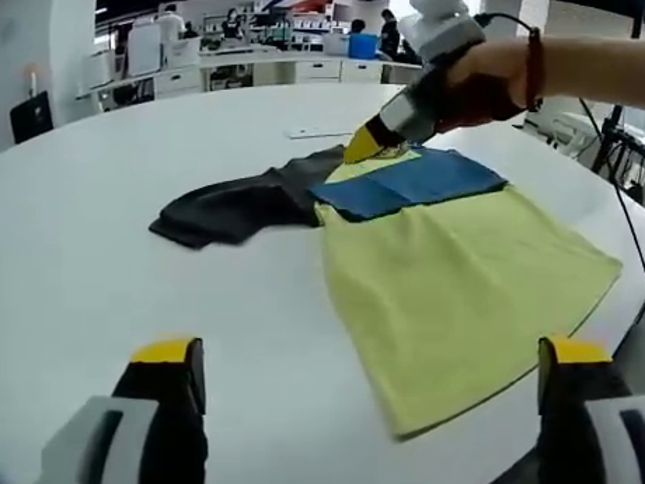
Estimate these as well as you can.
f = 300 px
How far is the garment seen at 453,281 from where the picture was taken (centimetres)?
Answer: 25.3
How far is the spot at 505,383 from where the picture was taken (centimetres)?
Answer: 17.0
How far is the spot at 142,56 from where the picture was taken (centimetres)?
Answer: 155.9
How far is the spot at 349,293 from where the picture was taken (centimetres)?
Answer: 24.5
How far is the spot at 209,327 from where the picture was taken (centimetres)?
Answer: 21.6
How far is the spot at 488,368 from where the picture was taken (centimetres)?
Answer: 18.3
